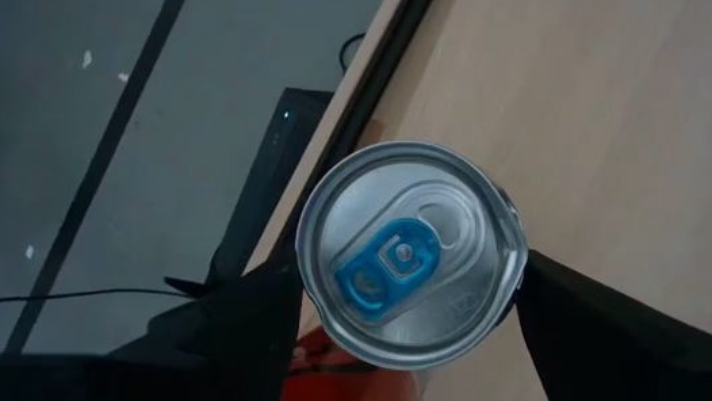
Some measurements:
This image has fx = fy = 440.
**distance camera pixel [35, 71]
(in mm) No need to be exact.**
1519

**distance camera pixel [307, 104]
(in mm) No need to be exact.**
806

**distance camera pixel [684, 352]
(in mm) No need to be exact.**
58

